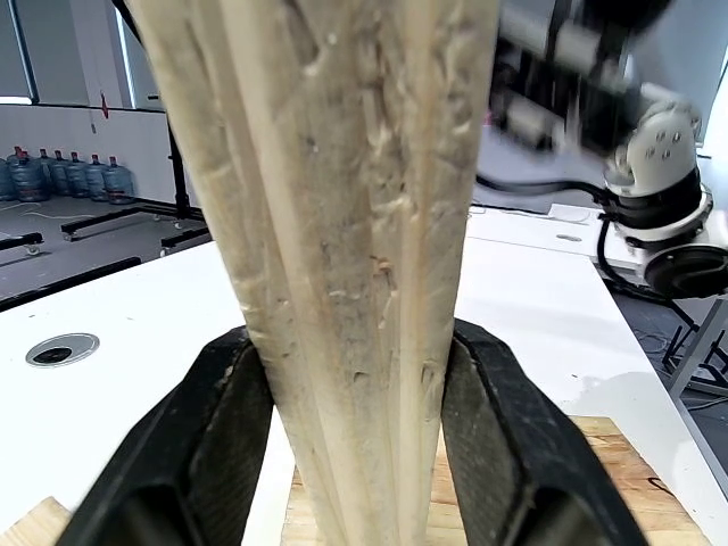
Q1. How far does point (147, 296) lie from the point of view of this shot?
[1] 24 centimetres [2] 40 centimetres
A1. [2] 40 centimetres

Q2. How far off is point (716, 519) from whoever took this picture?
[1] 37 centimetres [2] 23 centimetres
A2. [2] 23 centimetres

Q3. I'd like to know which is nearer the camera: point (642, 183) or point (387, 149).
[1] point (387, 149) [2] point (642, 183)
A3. [1] point (387, 149)

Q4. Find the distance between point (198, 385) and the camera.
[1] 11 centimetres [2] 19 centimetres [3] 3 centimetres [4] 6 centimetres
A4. [4] 6 centimetres

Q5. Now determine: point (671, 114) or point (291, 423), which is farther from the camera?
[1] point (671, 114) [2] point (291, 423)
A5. [1] point (671, 114)

